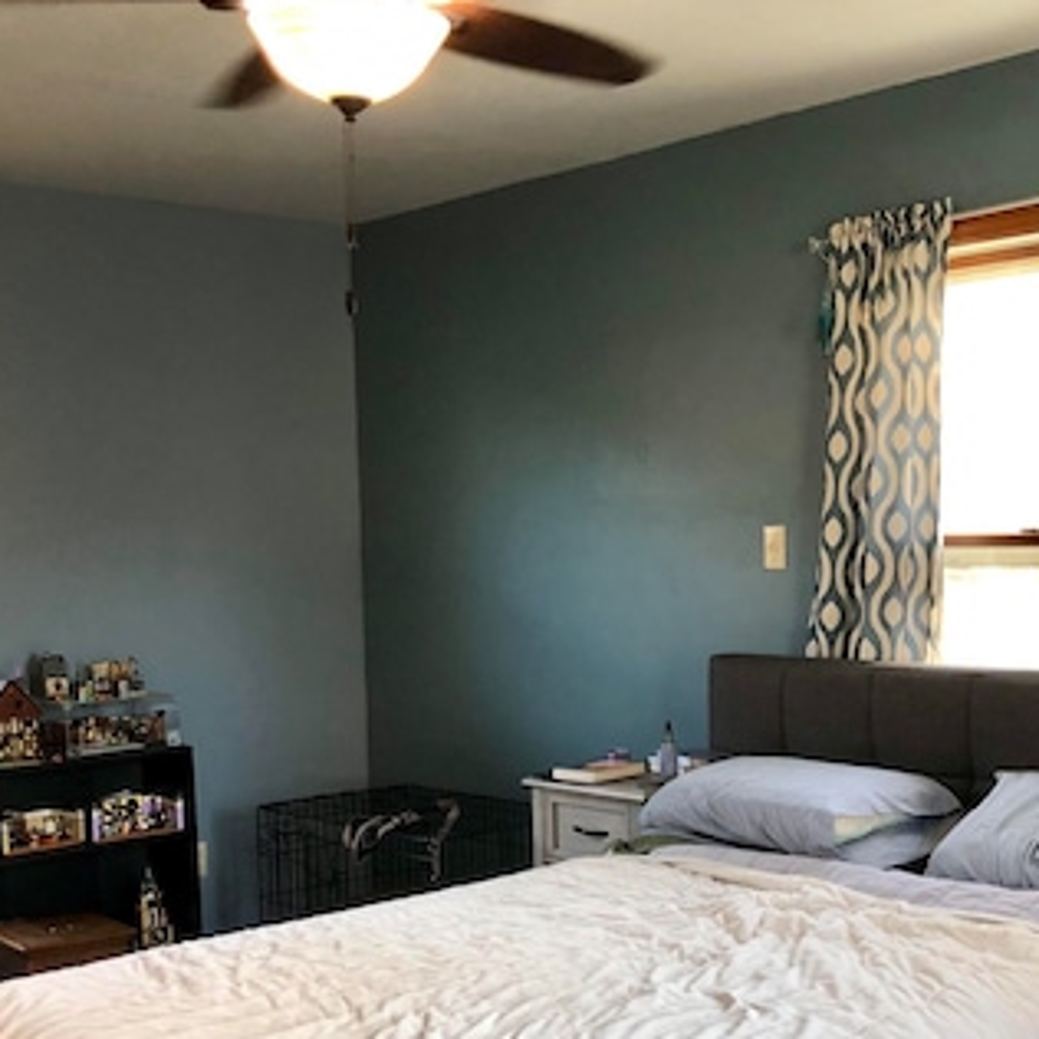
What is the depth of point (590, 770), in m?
4.344
